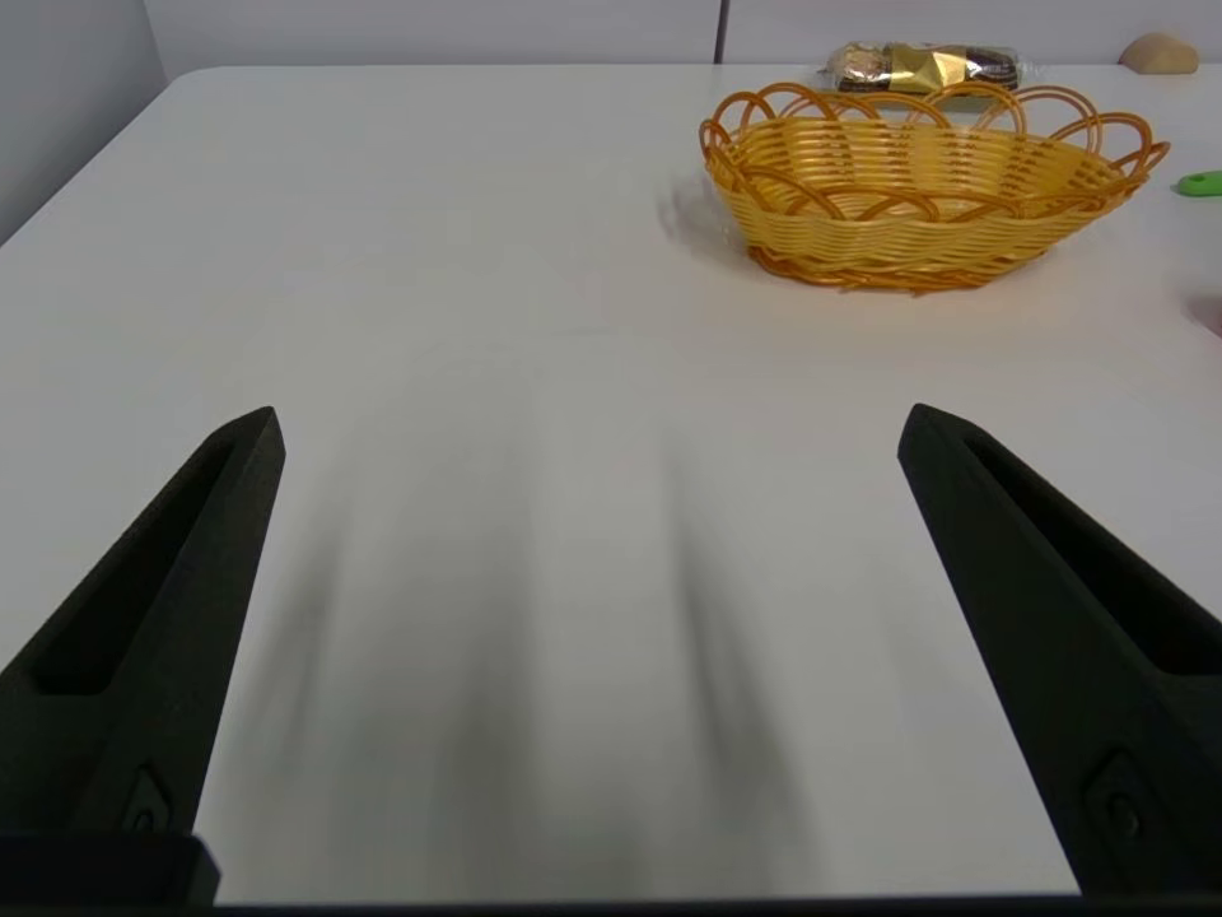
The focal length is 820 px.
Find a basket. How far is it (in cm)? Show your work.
Pixel: (892, 199)
Edge pixels: (717, 187), (1139, 187)
Apparent size = 1139 - 717 = 422 px
True size ≈ 16.1 cm
Depth = focal length · true size / apparent size = 820 · 16.1 / 422 = 31.3 cm
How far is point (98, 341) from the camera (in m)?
0.318
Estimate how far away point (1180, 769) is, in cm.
6.8
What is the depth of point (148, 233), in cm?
38.6
